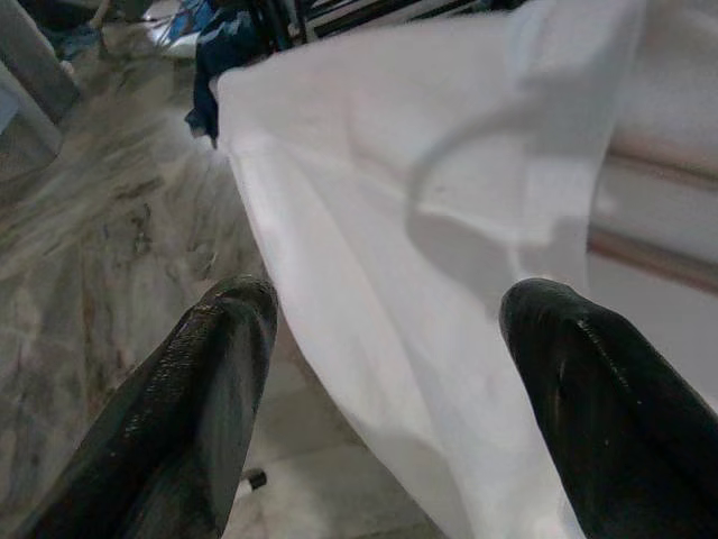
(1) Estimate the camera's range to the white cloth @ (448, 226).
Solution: 21.7cm
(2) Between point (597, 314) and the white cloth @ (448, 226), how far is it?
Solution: 14.6cm
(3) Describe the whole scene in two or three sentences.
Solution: Two dark gripper fingers reach in from the bottom corners towards a large piece of pale fabric hanging down, with a curved shadow across it. Below and to the left is a grey-brown floor with streaked markings, and a small white and black object lies on it. Dark blue fabric and some dark bars are visible near the top.
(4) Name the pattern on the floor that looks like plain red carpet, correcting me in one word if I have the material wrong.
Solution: Marble
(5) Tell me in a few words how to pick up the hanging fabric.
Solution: Pinch its edge and lift gently.
